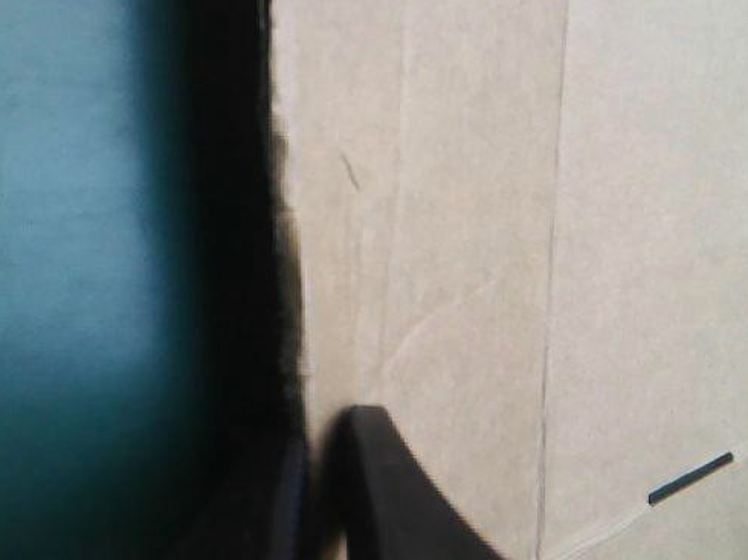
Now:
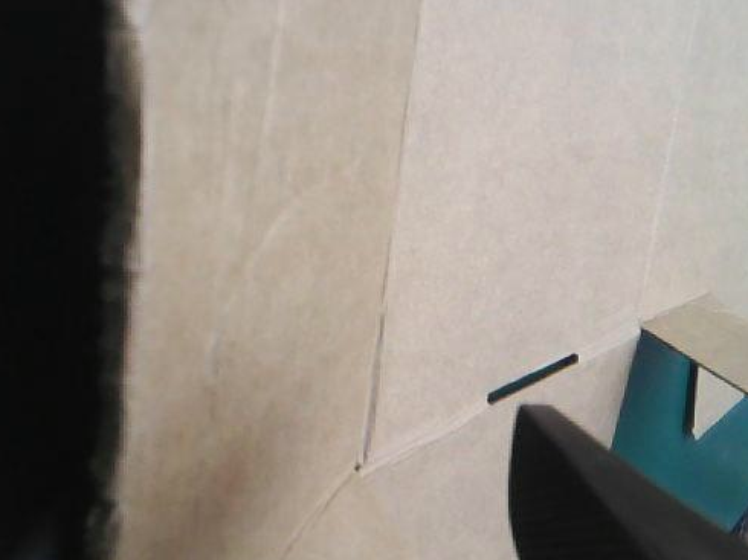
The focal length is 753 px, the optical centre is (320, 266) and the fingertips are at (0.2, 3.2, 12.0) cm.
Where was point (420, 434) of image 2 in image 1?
[587, 535]
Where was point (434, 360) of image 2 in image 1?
[594, 462]
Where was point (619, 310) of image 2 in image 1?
out of view
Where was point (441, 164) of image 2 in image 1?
[587, 276]
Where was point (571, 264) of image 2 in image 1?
[717, 363]
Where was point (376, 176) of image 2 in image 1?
[518, 292]
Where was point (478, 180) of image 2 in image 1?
[622, 289]
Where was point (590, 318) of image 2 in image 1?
[741, 415]
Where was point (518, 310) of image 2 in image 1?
[670, 410]
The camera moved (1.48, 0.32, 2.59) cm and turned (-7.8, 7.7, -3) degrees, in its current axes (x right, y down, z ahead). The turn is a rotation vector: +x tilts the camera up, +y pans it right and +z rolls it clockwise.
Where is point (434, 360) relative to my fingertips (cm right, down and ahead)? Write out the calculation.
In image 1: (594, 462)
Lens distortion: small
With the camera's turn undone = (594, 462) rotated by (7.8, -7.7, 3) degrees = (471, 361)
Disparity in x = 471 - 434 = 37 px
Pixels from centre = 471 - 320 = 151 px
Depth = (focal length * move right - pixels from centre * move ahead) / disparity = (753 * 1.48 - 151 * 2.59) / 37 = (1114.44 - 391.09) / 37 = 723.35 / 37 = 19.6 cm
Right of the camera = (x - centre x) * depth / focal length = (434 - 320) * 19.6 / 753 = 3.0 cm
Down from the camera = (y - centre y) * depth / focal length = (360 - 266) * 19.6 / 753 = 2.4 cm
From the fingertips = (right, down, depth) - fingertips = (3.0, 2.4, 19.6) - (0.2, 3.2, 12.0) = (2.8, -0.8, 7.6) cm
Between the fingers? no
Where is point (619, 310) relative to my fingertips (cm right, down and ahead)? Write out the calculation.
In image 1: out of view, so can't triangulate
Estimated depth: about 29.4 cm
Right of the camera: about 11.5 cm
Down from the camera: about 1.7 cm
From the fingertips = (right, down, depth) - fingertips = (11.5, 1.7, 29.4) - (0.2, 3.2, 12.0) = (11.3, -1.5, 17.4) cm
Between the fingers? no
